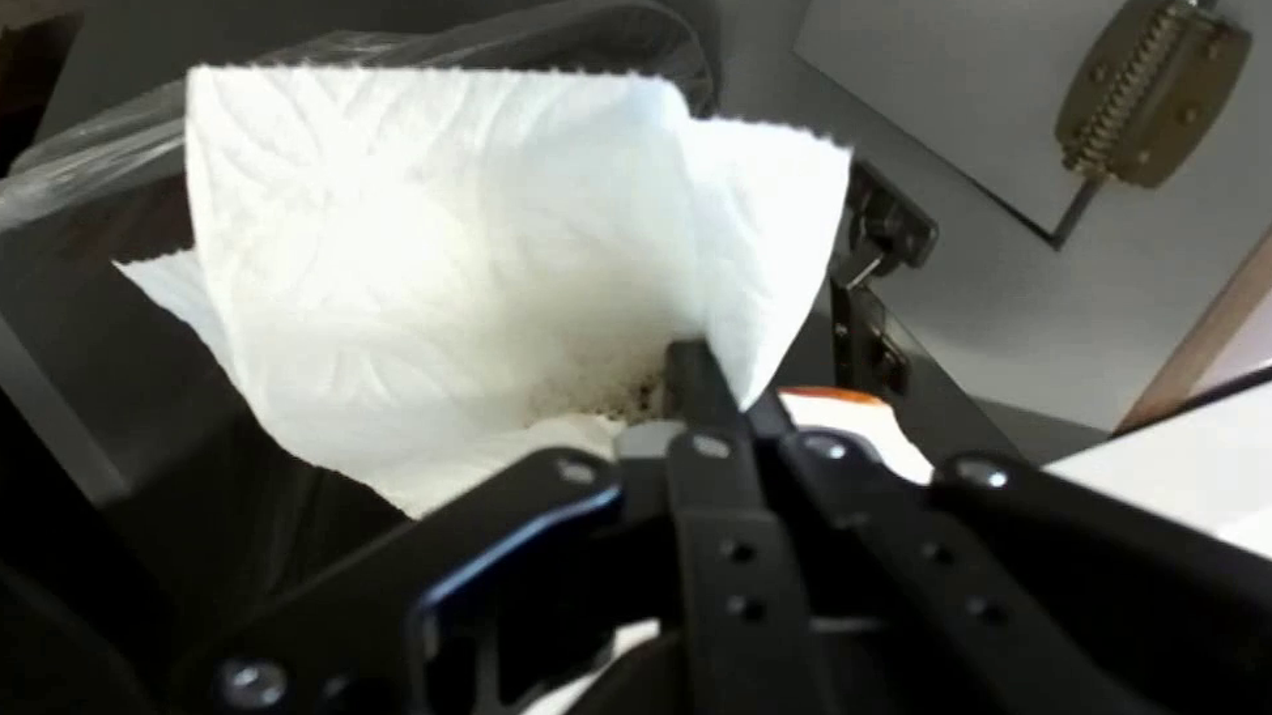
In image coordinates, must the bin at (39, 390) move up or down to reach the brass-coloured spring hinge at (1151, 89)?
Up.
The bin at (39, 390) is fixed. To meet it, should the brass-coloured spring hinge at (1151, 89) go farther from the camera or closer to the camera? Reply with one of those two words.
Farther.
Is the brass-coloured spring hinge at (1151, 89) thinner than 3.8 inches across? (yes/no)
Yes.
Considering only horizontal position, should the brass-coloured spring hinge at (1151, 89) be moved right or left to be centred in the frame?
Left.
